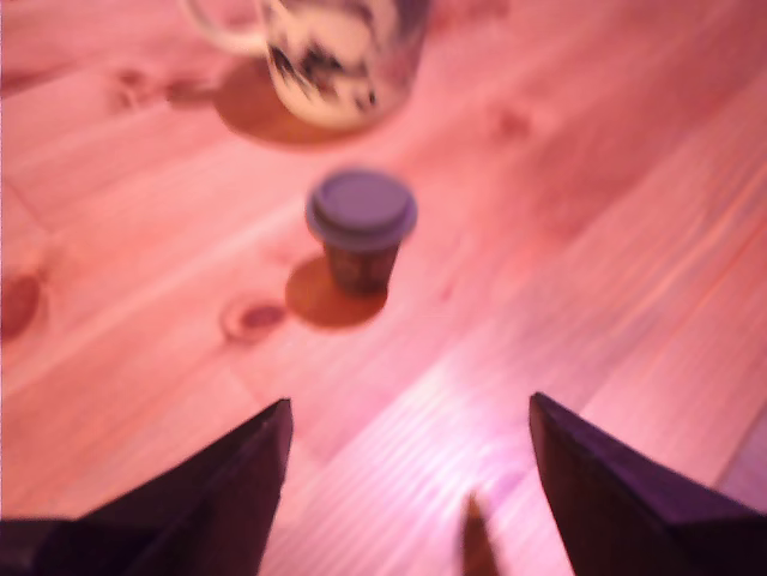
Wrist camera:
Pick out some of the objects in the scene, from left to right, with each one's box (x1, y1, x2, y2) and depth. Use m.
- white patterned mug: [180, 0, 430, 130], 0.227 m
- miniature coffee cup: [306, 169, 417, 295], 0.166 m

